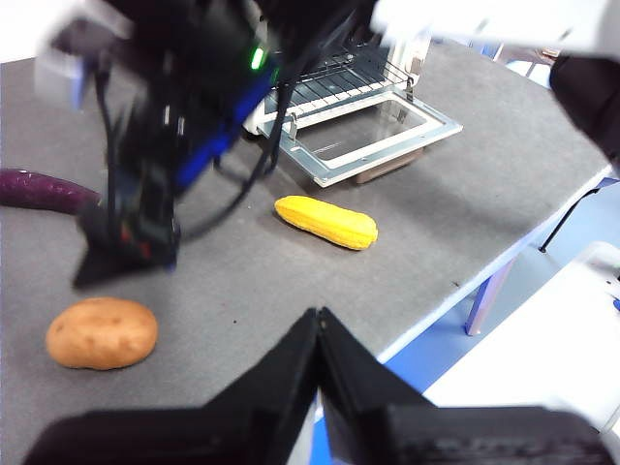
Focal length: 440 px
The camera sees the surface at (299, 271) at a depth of 518 mm.
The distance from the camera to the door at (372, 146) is 631 mm.
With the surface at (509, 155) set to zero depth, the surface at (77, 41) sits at -476 mm.
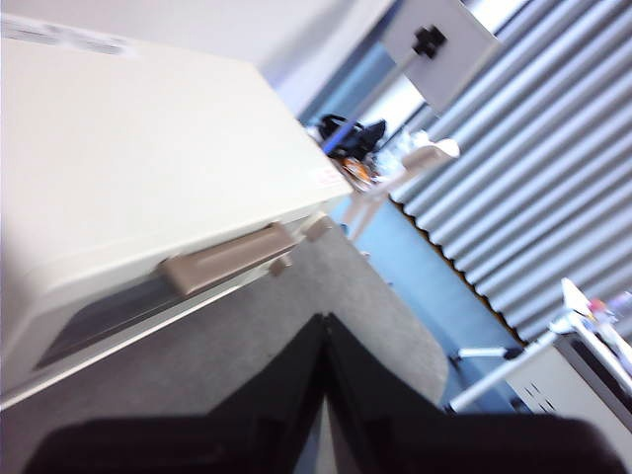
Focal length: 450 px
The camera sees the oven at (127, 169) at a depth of 286 mm.
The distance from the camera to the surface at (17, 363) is 271 mm.
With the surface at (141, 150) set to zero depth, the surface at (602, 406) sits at 1469 mm.
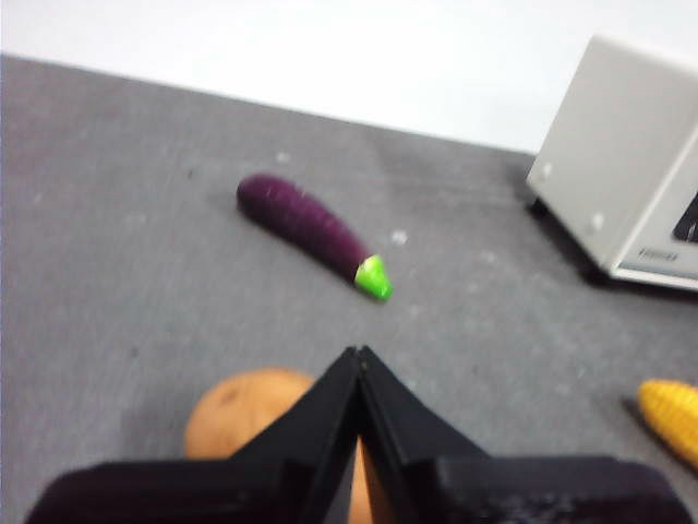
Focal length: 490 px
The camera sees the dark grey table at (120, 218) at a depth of 389 mm.
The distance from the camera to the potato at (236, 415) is 207 mm.
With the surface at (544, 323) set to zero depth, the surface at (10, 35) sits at 210 mm.
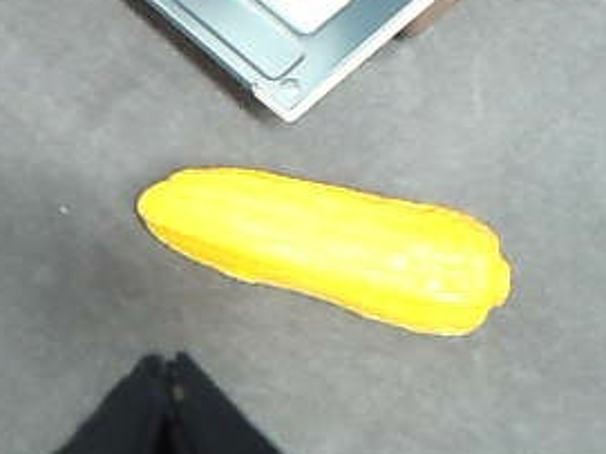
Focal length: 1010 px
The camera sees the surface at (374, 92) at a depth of 426 mm.
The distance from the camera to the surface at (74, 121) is 421 mm.
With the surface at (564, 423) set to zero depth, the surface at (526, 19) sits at 66 mm.
